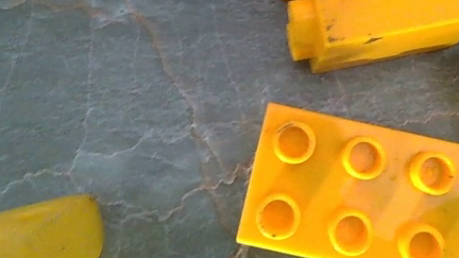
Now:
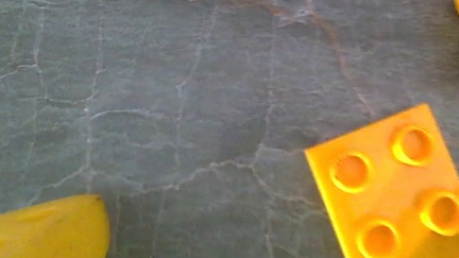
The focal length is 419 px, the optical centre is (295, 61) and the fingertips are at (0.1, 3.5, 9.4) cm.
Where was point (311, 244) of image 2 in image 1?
[132, 249]
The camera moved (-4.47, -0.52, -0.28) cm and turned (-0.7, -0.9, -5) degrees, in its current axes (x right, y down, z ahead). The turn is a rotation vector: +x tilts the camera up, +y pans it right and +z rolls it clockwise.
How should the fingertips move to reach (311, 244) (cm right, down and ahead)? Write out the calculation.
Same point in image 1: (132, 249)
Lens distortion: small
With the camera's turn undone = (132, 249) rotated by (0.7, 0.9, 5) degrees = (125, 227)
Disparity in x = 125 − 311 = -186 px
Pixels from centre = 125 − 295 = -170 px
Depth = (focal length × move right − pixels from centre × move ahead) ÷ disparity = (419 × (-4.47) − (-170) × (-0.28)) ÷ (-186) = (-1872.93 − 47.6) ÷ (-186) = -1920.53 ÷ (-186) = 10.3 cm
Right of the camera = (x − centre x) × depth ÷ focal length = (311 − 295) × 10.3 ÷ 419 = 0.4 cm
Down from the camera = (y − centre y) × depth ÷ focal length = (244 − 61) × 10.3 ÷ 419 = 4.5 cm
Offset = (right, down, depth) − fingertips = (0.4, 4.5, 10.3) − (0.1, 3.5, 9.4) = (0.3, 1.0, 0.9) cm
Between the fingers? maybe
